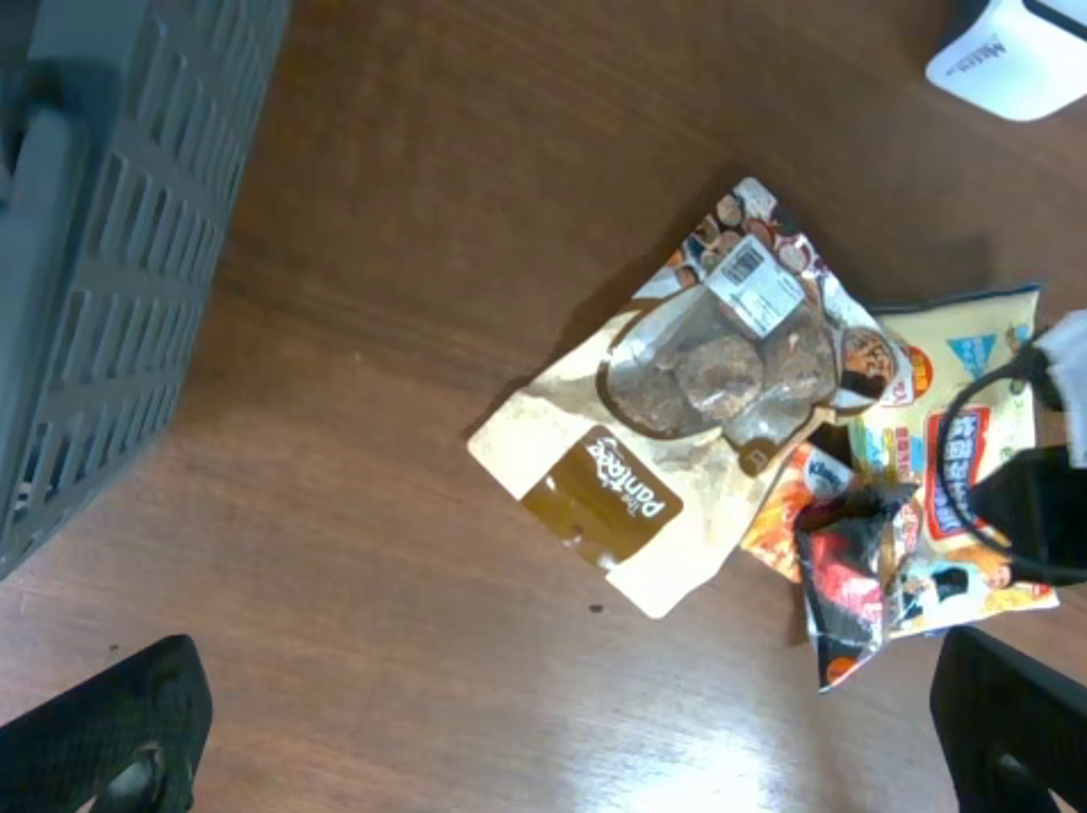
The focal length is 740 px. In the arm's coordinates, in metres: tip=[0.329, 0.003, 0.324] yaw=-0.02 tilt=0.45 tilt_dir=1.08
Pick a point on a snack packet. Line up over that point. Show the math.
Snack packet: at (636, 445)
Spot straight below the gripper: (450, 433)
Gap right in the picture ≈ 0.102 m
Gap up in the picture ≈ -0.005 m
Picture right, in the arm's axes = (cos(yaw), sin(yaw)) = (cos(-0.02), sin(-0.02)) = (1.000, -0.020)
Picture up, in the arm's axes = (-sin(yaw), cos(yaw)) = (0.020, 1.000)
Move = gap right · picture right + gap up · picture up = 0.102 · (1.000, -0.020) + (-0.005) · (0.020, 1.000) = (0.102, -0.007) m
Goal = tip + move = (0.329, 0.003) + (0.102, -0.007) = (0.431, -0.004) m
Distance to move = √(0.102² + (-0.007)²) = 0.102 m
Lined up before the move (within 0.02 m)? 0.102 ≥ 0.02, so no
